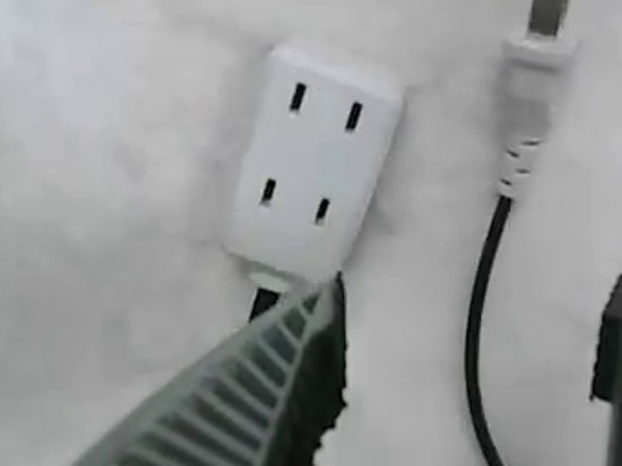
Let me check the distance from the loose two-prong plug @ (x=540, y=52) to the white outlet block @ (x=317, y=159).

roughly 5.5 centimeters

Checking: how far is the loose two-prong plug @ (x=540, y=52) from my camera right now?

I'd say 17.7 centimeters.

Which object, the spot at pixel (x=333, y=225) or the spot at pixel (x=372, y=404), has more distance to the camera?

Looks like the spot at pixel (x=372, y=404).

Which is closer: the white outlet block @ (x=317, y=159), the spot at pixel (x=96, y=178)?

Pretty sure it's the white outlet block @ (x=317, y=159).

